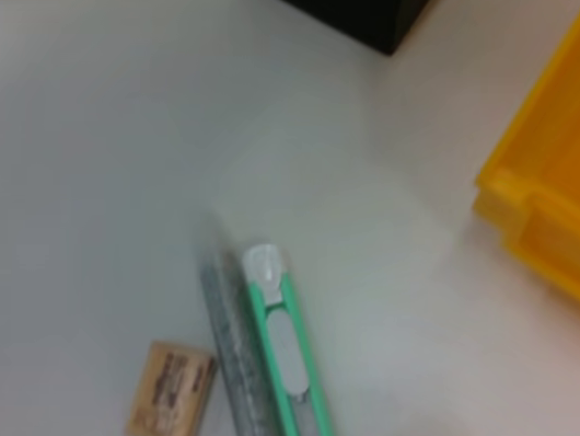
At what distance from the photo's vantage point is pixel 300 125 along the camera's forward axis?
0.852 ft

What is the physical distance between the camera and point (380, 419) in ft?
0.727

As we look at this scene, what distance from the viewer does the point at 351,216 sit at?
0.246m

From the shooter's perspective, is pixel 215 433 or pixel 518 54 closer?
pixel 215 433

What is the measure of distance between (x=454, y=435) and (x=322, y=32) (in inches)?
6.37

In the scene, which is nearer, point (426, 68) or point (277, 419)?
point (277, 419)

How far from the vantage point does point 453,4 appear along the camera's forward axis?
27.3cm

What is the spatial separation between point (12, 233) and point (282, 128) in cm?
11.1

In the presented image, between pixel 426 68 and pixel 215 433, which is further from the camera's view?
pixel 426 68

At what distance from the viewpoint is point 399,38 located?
0.264 metres

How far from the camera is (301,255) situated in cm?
24.2

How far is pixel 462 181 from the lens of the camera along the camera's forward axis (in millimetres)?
248

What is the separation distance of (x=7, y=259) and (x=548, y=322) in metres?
0.197

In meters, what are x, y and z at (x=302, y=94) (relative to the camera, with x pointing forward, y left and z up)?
(0.264, -0.005, 0.049)

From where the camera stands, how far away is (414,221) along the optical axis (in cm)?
24.4

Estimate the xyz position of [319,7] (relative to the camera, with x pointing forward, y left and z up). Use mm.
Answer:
(266, -11, 84)

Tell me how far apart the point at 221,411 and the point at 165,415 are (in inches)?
0.77

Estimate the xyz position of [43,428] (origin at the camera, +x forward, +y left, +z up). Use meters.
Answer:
(0.227, 0.085, -0.073)

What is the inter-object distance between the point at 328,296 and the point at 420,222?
0.143 ft

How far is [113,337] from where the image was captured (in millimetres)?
237

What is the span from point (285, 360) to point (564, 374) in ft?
0.304
